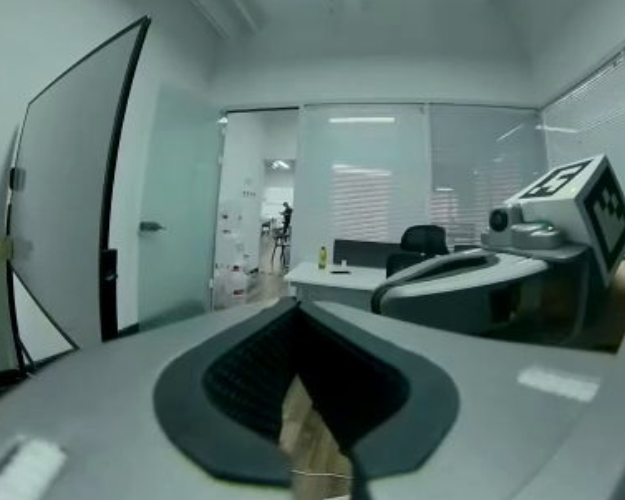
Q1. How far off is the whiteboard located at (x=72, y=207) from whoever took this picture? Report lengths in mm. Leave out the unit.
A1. 499

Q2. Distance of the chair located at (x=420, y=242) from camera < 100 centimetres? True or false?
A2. False.

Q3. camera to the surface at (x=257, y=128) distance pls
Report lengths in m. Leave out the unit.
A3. 2.673

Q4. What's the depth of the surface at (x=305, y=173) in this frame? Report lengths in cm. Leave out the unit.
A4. 243.5

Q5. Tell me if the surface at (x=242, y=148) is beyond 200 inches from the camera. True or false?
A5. False.

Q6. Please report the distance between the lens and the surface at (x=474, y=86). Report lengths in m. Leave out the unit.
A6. 1.937

